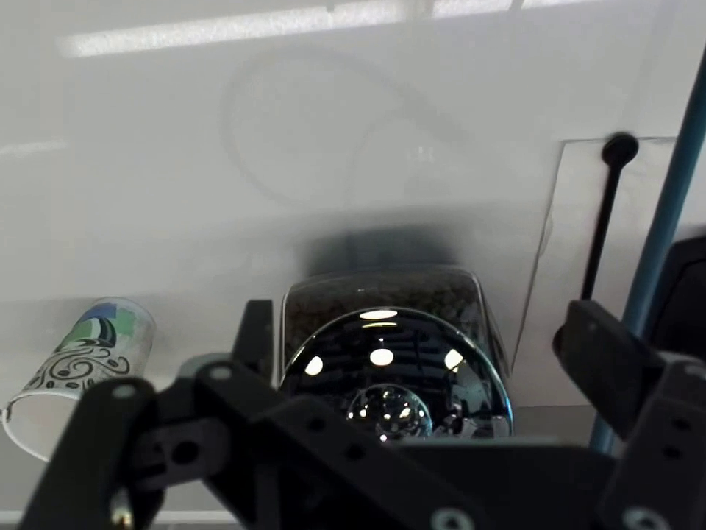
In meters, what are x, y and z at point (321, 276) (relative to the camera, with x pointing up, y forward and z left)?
(-0.008, 0.381, 0.023)

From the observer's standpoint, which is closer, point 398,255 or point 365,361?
point 365,361

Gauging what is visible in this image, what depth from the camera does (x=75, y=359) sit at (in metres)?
0.38

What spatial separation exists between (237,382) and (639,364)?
92 mm

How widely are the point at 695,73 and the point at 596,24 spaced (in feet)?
0.23

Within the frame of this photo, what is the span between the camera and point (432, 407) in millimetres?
284

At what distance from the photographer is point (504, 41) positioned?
32.0 centimetres

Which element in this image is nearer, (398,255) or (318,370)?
(318,370)

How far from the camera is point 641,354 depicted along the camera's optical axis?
13.1 centimetres

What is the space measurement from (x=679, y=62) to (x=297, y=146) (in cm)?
23.1

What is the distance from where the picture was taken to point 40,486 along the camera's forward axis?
0.265 ft

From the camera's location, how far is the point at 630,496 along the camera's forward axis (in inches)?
2.99

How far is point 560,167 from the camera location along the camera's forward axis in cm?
36.8

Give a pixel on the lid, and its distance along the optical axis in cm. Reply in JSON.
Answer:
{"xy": [413, 350], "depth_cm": 29.4}

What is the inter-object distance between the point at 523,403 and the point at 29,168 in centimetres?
46.0

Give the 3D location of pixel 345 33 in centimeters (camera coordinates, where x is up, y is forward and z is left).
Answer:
(13.5, 31.7, 0.5)

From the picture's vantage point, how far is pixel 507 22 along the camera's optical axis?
314 millimetres
